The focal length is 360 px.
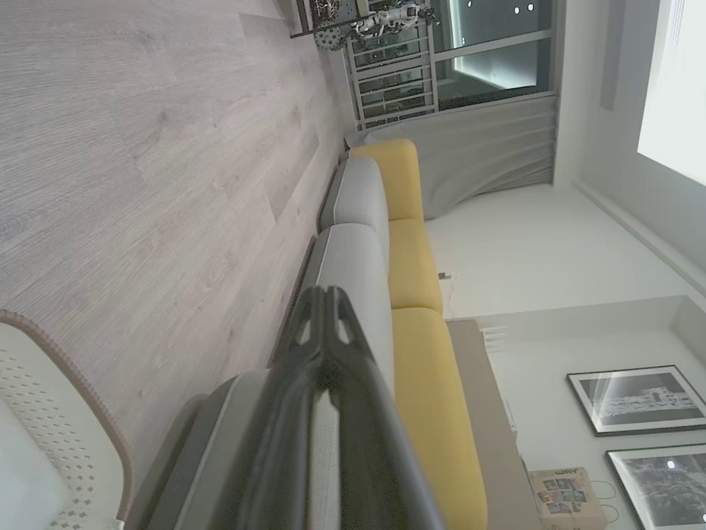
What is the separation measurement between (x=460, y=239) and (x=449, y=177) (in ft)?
2.59

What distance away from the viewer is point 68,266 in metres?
0.52

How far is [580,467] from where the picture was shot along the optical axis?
5.764ft

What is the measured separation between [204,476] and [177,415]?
0.643 ft

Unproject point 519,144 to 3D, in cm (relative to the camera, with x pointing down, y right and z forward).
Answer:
(-119.7, 164.7, 360.1)

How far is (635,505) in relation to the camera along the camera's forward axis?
1688mm

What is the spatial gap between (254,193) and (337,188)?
110.5 cm

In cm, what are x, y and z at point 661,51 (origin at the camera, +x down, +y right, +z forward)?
(-155.5, 225.0, 255.9)

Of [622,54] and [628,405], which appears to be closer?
[628,405]

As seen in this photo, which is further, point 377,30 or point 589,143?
point 589,143

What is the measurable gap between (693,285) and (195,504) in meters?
3.08

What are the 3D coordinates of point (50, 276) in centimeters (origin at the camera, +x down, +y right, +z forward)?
(1.7, -43.9, 49.1)

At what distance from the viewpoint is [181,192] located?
2.716 feet

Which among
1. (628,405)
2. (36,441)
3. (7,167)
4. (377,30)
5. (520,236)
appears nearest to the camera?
(36,441)

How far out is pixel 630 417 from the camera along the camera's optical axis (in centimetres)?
203.1

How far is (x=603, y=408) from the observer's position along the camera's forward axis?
2.09 meters

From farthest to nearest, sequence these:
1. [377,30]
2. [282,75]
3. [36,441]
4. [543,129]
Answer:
[543,129] > [377,30] > [282,75] > [36,441]

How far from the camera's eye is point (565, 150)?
3.65m

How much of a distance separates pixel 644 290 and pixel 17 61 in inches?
122.77

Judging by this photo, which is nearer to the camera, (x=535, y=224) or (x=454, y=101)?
(x=535, y=224)

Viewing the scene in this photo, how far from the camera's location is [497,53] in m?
3.47

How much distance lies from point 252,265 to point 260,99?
2.357 feet

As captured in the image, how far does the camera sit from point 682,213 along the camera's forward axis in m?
2.62
